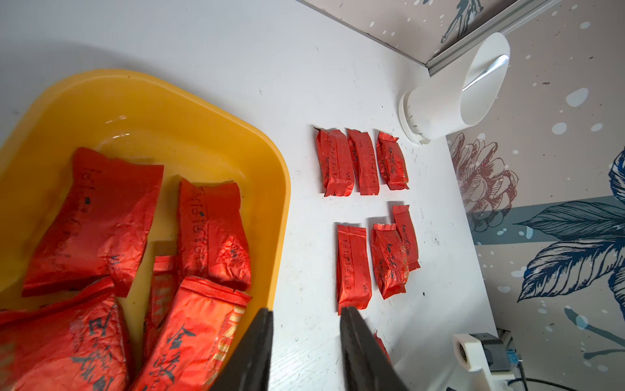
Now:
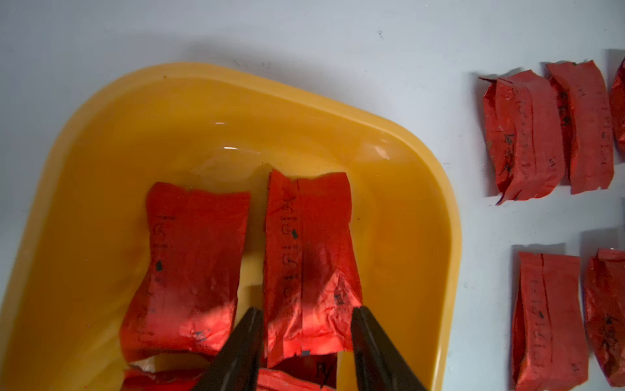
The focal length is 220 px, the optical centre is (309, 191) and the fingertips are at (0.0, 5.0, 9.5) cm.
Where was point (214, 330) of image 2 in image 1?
[127, 257]
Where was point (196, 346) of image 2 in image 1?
[109, 269]
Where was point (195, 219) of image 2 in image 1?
[116, 176]
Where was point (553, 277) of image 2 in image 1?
[354, 238]
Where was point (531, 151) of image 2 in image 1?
[337, 167]
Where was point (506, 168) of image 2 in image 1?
[327, 175]
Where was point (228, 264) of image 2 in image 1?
[142, 210]
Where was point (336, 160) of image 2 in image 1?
[226, 159]
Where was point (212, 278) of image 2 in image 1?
[129, 217]
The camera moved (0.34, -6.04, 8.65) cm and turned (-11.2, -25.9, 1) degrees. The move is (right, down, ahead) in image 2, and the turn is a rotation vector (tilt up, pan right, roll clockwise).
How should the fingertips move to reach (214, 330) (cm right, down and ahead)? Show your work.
Match in image 1: (127, 257)
Lens distortion: small
With the camera's turn undone = (127, 257) rotated by (11.2, 25.9, -1) degrees = (259, 205)
Parallax in y = 205 − 330 = -125 px
Pixels from centre = 205 − 191 = 14 px
Depth = (focal length × move down − pixels from centre × move ahead) ÷ parallax = (220 × (-6.04) − 14 × 8.65) ÷ (-125) = (-1328.8 − 121.1) ÷ (-125) = -1449.9 ÷ (-125) = 11.6 cm
Right of the camera ≈ -5.0 cm
Down from the camera ≈ 6.9 cm
From the fingertips = (right, down, depth) − fingertips = (-5.0, 6.9, 11.6) − (0.0, 5.0, 9.5) = (-5.0, 1.9, 2.1) cm
Between the fingers? no
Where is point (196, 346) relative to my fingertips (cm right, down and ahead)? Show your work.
Match in image 1: (109, 269)
Lens distortion: small
With the camera's turn undone = (109, 269) rotated by (11.2, 25.9, -1) degrees = (249, 213)
Parallax in y = 213 − 346 = -133 px
Pixels from centre = 213 − 191 = 22 px
Depth = (focal length × move down − pixels from centre × move ahead) ÷ parallax = (220 × (-6.04) − 22 × 8.65) ÷ (-133) = (-1328.8 − 190.3) ÷ (-133) = -1519.1 ÷ (-133) = 11.4 cm
Right of the camera ≈ -5.9 cm
Down from the camera ≈ 7.6 cm
From the fingertips = (right, down, depth) − fingertips = (-5.9, 7.6, 11.4) − (0.0, 5.0, 9.5) = (-5.9, 2.6, 1.9) cm
Between the fingers? no
